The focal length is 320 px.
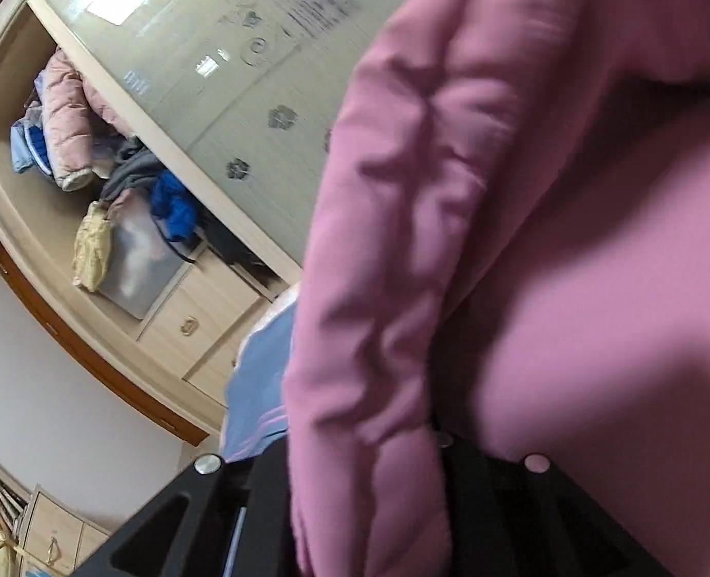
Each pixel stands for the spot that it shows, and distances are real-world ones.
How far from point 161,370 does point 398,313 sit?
41.11 inches

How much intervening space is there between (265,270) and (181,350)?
1.276 ft

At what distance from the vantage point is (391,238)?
0.233ft

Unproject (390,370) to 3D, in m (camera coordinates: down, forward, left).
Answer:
(0.018, 0.069, -0.008)

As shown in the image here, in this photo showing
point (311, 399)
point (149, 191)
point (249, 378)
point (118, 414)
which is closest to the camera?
point (311, 399)

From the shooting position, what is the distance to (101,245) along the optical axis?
2.100ft

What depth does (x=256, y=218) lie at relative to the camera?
673 mm

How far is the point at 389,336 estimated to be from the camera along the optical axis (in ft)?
0.230

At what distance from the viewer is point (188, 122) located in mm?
550

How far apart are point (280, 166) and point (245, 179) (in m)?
0.080

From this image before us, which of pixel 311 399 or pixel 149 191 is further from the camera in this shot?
pixel 149 191

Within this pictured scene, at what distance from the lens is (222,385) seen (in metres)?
0.935

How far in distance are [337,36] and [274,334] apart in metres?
0.638

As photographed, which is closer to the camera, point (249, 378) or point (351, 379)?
point (351, 379)

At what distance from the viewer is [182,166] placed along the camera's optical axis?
58.0cm

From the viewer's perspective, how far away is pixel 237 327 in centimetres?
84.7

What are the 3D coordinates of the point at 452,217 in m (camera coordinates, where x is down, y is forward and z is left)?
(-0.019, 0.077, -0.025)
